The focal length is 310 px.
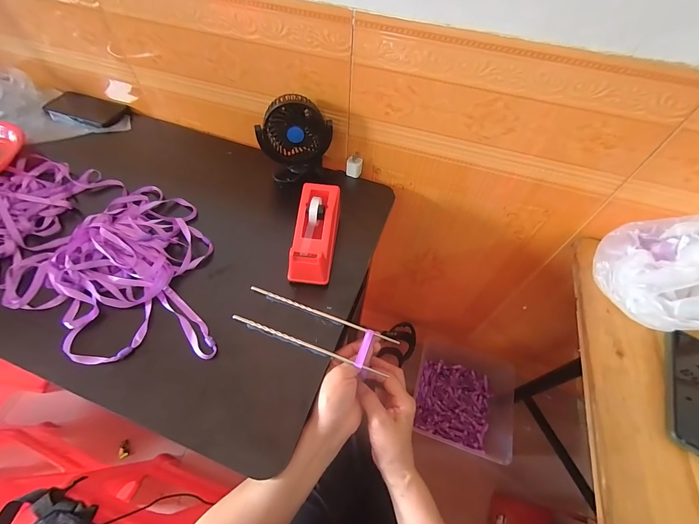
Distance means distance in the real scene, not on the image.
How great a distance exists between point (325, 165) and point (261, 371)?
1.301 feet

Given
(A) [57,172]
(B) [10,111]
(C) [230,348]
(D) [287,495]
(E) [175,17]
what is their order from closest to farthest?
(D) [287,495]
(C) [230,348]
(E) [175,17]
(A) [57,172]
(B) [10,111]

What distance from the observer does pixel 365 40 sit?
45.0 cm

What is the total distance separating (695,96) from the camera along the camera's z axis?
1.252 ft

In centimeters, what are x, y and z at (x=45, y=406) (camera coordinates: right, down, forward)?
(-110.0, 52.1, 112.4)

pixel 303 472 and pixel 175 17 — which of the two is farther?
pixel 175 17

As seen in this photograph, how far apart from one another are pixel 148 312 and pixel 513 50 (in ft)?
1.980

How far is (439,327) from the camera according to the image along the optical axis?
3.328 feet

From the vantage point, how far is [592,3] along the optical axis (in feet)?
1.144

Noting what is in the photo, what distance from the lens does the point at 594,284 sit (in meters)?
0.512

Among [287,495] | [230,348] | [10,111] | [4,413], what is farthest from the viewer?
[4,413]

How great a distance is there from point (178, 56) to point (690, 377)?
3.765ft

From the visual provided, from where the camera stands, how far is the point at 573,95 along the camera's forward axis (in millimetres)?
416

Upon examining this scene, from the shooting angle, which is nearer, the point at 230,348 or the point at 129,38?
the point at 230,348

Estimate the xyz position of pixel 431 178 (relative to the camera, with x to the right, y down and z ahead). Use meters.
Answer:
(0.158, -0.160, 0.594)

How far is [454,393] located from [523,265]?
1.899ft

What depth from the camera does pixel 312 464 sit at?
358 mm

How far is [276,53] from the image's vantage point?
1.674 ft

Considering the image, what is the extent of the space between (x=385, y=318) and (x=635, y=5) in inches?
34.20

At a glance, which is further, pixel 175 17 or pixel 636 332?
pixel 175 17

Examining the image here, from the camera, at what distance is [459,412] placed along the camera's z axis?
103.2 centimetres

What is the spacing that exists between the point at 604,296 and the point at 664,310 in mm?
72

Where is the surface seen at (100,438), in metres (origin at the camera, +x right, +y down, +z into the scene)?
(-0.882, 0.627, 1.102)
